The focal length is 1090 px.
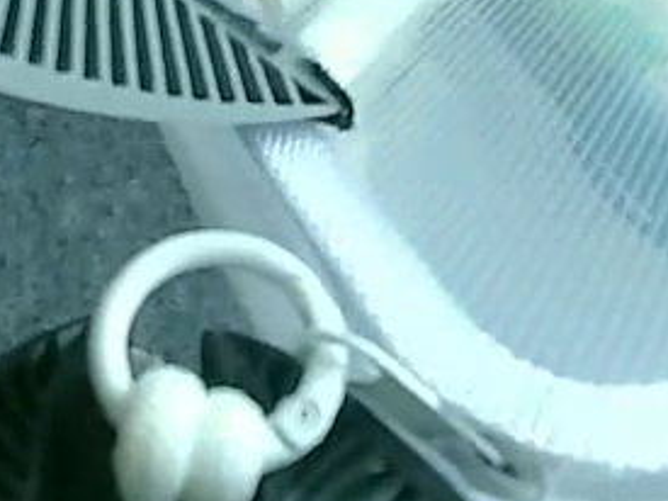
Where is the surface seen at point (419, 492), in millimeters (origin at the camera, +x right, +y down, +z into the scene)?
(7, 22, 103)

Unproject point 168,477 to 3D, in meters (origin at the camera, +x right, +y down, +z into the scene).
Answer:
(-0.015, 0.021, 0.101)

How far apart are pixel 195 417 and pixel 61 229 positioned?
0.18 meters

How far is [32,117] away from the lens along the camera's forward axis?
272 mm

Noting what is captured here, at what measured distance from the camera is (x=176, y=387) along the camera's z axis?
0.10 metres

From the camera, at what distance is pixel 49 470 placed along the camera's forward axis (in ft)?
0.35

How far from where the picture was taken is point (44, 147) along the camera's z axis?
10.77 inches

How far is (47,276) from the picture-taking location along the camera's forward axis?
27.6 centimetres

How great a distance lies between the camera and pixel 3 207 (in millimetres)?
271

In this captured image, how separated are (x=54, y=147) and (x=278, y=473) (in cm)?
18.7

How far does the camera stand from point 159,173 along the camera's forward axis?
282 millimetres

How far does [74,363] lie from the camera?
114mm
